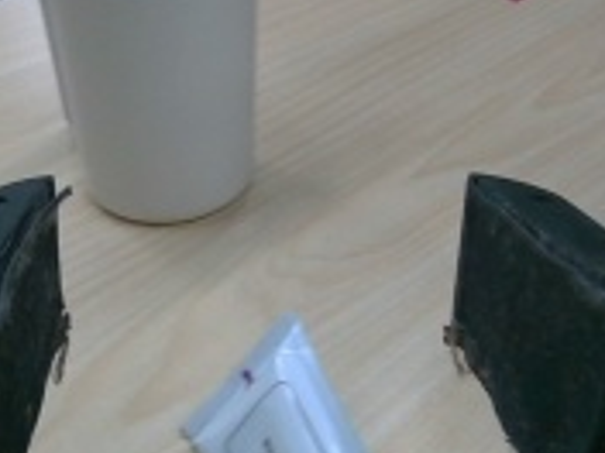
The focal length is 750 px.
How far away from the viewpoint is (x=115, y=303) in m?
0.241

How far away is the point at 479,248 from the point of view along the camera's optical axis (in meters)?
0.102

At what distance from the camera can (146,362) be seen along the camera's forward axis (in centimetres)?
22.1

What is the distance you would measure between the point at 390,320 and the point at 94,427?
0.095 metres

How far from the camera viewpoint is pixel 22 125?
1.102 feet

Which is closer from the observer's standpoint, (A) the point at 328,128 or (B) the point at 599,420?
(B) the point at 599,420

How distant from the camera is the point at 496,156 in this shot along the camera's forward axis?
0.321 metres

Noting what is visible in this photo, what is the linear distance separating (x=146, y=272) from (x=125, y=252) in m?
0.015

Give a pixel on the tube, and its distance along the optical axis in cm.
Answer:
(300, 451), 16.8 cm

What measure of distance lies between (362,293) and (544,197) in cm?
15.4

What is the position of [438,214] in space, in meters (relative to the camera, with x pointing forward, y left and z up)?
(0.287, -0.049, 0.005)

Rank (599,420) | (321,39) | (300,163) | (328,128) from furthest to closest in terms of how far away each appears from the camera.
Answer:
(321,39) > (328,128) > (300,163) > (599,420)

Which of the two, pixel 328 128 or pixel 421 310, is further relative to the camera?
pixel 328 128

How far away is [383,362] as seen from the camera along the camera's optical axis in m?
0.226

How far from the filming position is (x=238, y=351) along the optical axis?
22.6cm

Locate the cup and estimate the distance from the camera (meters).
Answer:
(152, 63), 0.232 meters

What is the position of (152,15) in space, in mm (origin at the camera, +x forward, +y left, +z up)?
(221, 46, 65)

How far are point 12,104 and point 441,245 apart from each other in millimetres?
219

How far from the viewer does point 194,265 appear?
0.258m
